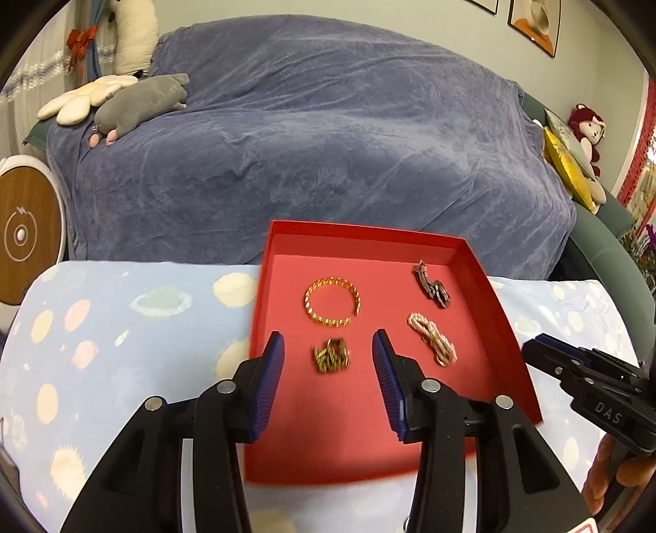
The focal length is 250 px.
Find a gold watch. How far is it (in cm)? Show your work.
Location: (331, 355)
Opposite edges: (315, 362), (348, 350)
Size in the image = √((348 − 315)² + (362 − 350)²) = 35 px
Actual size ≈ 3.0 cm
Distance = focal length × actual size ÷ size in the image = 250 × 3.0 ÷ 35 = 21.4 cm
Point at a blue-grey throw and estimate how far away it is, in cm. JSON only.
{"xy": [320, 143], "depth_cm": 62.0}
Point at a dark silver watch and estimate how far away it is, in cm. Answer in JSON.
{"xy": [432, 285], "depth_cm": 28.0}
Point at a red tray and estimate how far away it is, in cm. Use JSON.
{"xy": [493, 328], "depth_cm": 23.1}
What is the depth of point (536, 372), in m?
0.22
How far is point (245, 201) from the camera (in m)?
0.67
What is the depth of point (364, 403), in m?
0.20
